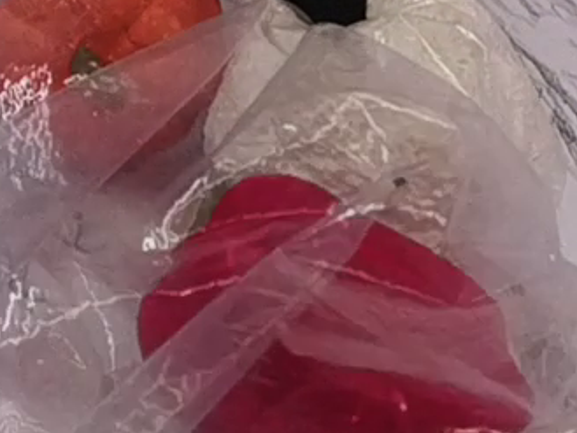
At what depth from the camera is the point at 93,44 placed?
0.16 meters

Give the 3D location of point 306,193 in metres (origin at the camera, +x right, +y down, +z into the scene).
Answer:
(0.004, -0.005, 0.135)

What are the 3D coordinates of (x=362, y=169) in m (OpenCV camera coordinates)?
(0.018, -0.011, 0.144)

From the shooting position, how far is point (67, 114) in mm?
160

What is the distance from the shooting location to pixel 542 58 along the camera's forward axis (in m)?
0.38

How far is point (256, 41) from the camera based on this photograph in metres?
0.17

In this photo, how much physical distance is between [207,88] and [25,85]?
5.5 cm

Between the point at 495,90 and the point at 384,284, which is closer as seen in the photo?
the point at 384,284

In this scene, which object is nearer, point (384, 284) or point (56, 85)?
point (384, 284)

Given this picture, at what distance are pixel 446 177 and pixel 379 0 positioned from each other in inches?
2.51

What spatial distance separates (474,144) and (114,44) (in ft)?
0.33

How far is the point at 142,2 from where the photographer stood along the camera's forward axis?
0.521ft

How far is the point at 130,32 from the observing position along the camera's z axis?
16.0 cm

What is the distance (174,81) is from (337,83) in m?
0.04

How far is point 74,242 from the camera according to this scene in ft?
0.56

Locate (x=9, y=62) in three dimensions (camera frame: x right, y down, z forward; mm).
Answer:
(-83, -45, 163)

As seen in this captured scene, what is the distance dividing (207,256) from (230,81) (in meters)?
0.06

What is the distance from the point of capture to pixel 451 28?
0.17 metres

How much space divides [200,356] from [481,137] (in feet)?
0.29

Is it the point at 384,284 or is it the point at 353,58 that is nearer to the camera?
the point at 384,284

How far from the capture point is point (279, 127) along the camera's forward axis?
0.15m
